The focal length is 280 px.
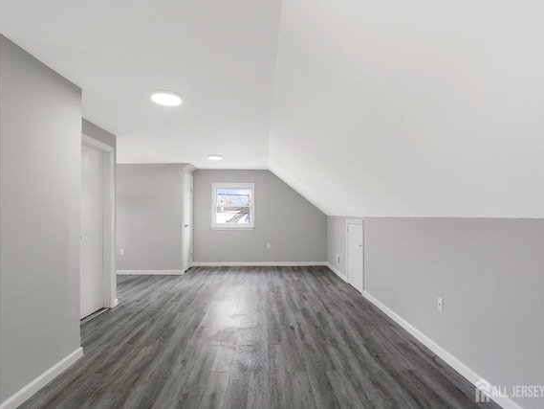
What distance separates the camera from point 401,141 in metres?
1.72

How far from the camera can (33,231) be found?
6.09 feet

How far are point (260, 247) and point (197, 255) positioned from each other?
1.42 metres

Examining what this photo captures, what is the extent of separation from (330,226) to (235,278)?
2.36 m

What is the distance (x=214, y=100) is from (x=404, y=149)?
5.25ft

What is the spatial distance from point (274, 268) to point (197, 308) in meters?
2.75

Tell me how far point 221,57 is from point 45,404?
7.95 ft

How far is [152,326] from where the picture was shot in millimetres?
2996

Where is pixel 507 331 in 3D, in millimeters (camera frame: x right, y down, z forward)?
(1392, 753, 1693)

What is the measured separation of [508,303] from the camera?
1703 millimetres

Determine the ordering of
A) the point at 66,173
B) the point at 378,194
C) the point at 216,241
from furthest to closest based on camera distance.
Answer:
the point at 216,241, the point at 378,194, the point at 66,173

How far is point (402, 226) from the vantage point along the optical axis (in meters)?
2.99

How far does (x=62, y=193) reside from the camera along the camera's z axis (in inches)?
83.7

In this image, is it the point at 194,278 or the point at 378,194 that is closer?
the point at 378,194

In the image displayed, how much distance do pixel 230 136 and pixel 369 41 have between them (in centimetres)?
259

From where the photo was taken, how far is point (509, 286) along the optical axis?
67.0 inches

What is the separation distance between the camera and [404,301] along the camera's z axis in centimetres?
291

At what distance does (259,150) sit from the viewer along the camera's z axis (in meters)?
4.44

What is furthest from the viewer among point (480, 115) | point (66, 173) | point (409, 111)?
point (66, 173)

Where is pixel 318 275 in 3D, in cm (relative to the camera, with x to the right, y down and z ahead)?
(90, 136, 549)

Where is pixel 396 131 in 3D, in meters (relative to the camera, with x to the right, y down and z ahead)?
(0.73, -0.43, 1.68)

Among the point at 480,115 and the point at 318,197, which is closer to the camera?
the point at 480,115
